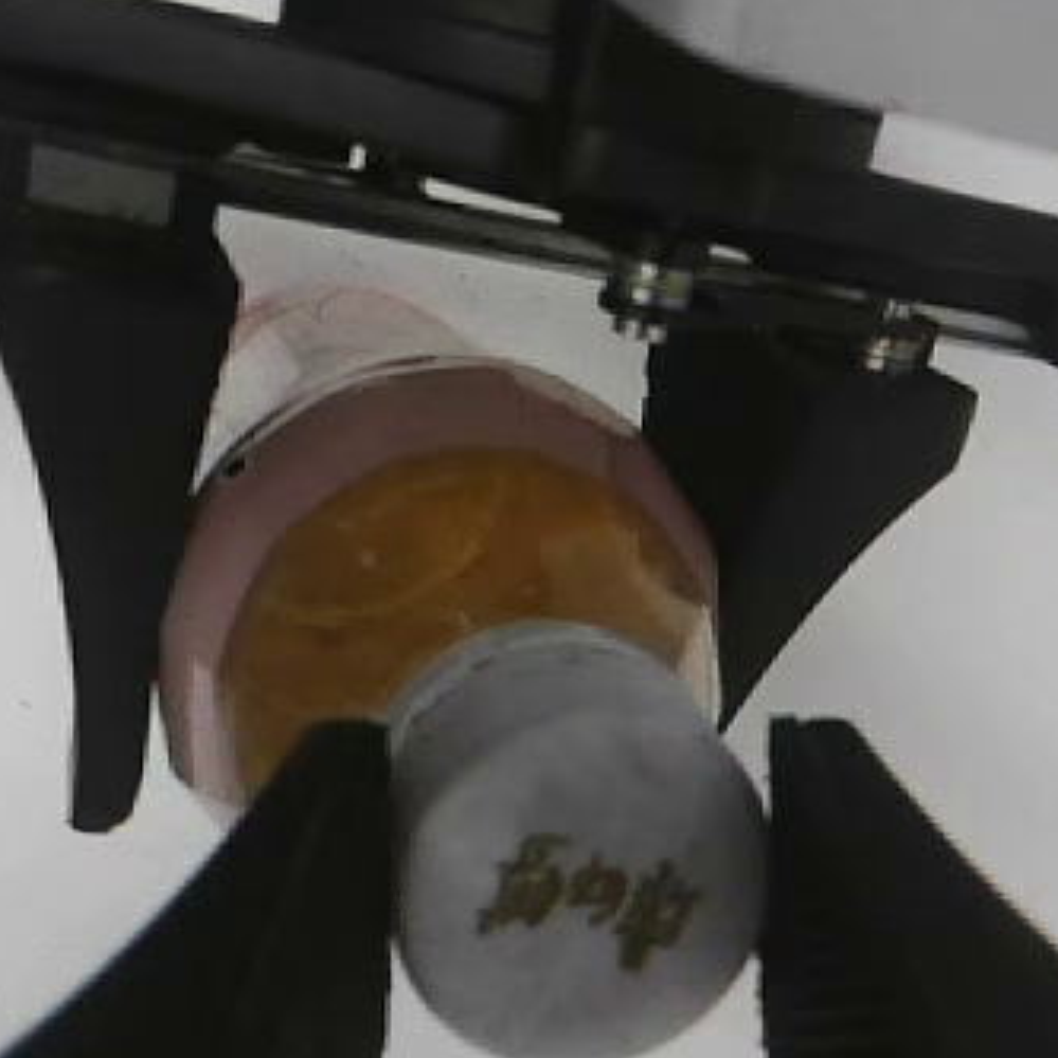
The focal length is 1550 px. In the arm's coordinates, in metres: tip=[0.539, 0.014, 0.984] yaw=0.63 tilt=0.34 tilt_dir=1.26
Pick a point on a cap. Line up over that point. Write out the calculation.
Cap: at (583, 894)
Going straight down, the gripper lands at: (583, 846)
Offset right in the image ~ -0.002 m
Offset up in the image ~ 0.000 m
Image right, in the arm's axes = (cos(yaw), sin(yaw)) = (cos(0.63), sin(0.63)) = (0.808, 0.589)
Image up, in the arm's axes = (-sin(yaw), cos(yaw)) = (-0.589, 0.808)
Move = offset right * image right + offset up * image up = -0.002 * (0.808, 0.589) + 0.000 * (-0.589, 0.808) = (-0.002, -0.001) m
Goal = tip + move = (0.539, 0.014) + (-0.002, -0.001) = (0.537, 0.013) m
Length of the move = sqrt((-0.002)**2 + (-0.001)**2) = 0.002 m
Lined up before moving (within 0.02 m)? 0.002 < 0.02, so yes
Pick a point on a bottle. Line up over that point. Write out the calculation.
Bottle: at (408, 576)
Going straight down, the gripper lands at: (583, 846)
Offset right in the image ~ -0.007 m
Offset up in the image ~ 0.014 m
Image right, in the arm's axes = (cos(yaw), sin(yaw)) = (cos(0.63), sin(0.63)) = (0.808, 0.589)
Image up, in the arm's axes = (-sin(yaw), cos(yaw)) = (-0.589, 0.808)
Move = offset right * image right + offset up * image up = -0.007 * (0.808, 0.589) + 0.014 * (-0.589, 0.808) = (-0.014, 0.007) m
Goal = tip + move = (0.539, 0.014) + (-0.014, 0.007) = (0.525, 0.021) m
Length of the move = sqrt((-0.014)**2 + 0.007**2) = 0.016 m
Lined up before moving (within 0.02 m)? 0.016 < 0.02, so yes
